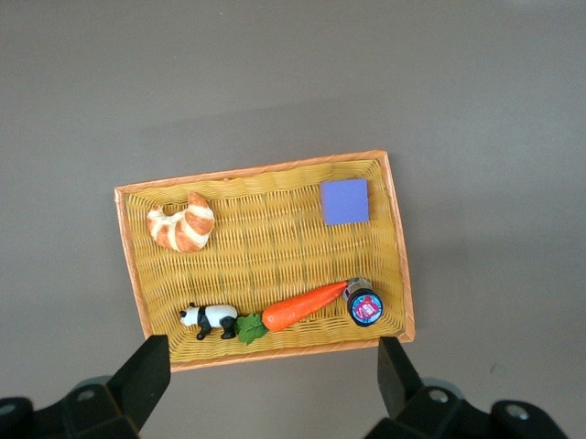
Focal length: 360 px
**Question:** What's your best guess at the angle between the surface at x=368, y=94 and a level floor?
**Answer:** 0°

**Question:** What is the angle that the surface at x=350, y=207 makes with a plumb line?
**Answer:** 89°

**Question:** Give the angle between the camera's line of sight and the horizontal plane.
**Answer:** 86°

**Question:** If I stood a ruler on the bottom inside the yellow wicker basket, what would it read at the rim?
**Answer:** 63 mm

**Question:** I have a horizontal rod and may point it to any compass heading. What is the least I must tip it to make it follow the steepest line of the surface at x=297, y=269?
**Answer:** 2°

